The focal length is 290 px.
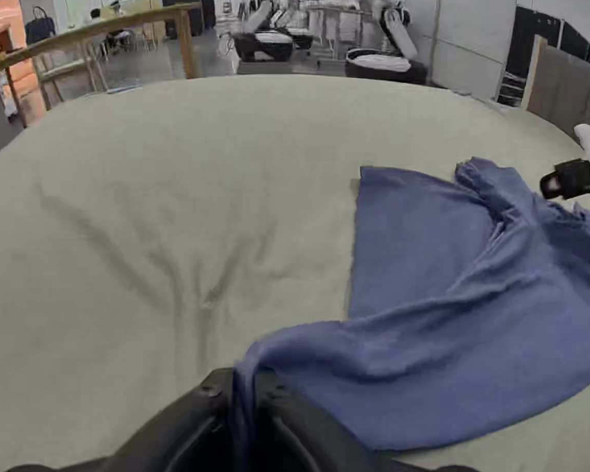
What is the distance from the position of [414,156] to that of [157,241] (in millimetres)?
425

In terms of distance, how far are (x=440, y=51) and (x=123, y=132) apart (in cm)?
346.8

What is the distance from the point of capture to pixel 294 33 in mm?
3826

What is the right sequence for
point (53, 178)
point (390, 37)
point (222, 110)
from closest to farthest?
1. point (53, 178)
2. point (222, 110)
3. point (390, 37)

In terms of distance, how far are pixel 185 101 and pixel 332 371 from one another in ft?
2.293

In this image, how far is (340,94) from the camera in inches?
28.88

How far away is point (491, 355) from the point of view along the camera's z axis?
0.606ft

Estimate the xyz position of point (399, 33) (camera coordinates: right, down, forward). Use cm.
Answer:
(96.4, -170.6, 205.1)

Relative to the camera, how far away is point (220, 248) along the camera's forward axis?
0.281 meters

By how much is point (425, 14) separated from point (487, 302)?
3801mm

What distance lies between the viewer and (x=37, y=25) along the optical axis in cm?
114.2

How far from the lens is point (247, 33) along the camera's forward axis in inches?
116.95

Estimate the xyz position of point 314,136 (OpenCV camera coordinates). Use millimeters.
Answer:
(38, -172, 495)

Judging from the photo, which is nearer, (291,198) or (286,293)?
(286,293)

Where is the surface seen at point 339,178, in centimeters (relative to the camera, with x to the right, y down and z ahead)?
(6.1, -7.7, 39.3)

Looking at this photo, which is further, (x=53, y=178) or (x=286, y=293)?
(x=53, y=178)

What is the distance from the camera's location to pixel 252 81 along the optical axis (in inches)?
31.71

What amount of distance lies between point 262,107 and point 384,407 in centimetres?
60.6

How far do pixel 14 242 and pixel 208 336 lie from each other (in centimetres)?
30.8

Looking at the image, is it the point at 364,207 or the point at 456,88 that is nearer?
the point at 364,207

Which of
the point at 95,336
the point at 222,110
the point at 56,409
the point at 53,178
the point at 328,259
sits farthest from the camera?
the point at 222,110

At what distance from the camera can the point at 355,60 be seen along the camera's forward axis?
221.2 cm

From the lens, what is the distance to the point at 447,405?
0.161 meters
